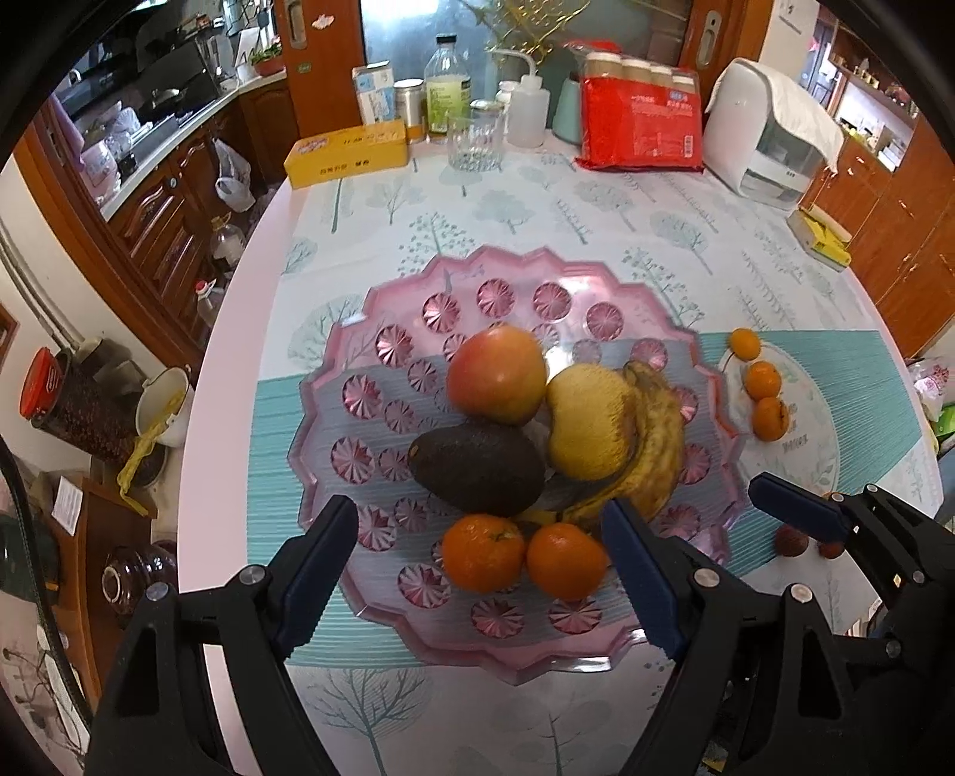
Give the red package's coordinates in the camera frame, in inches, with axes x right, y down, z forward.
10.2, -16.8, 15.9
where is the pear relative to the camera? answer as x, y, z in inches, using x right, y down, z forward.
2.5, 0.4, 7.8
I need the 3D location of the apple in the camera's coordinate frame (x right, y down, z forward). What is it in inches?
0.5, -0.7, 8.4
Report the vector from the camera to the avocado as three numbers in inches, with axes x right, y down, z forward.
0.1, 1.3, 7.9
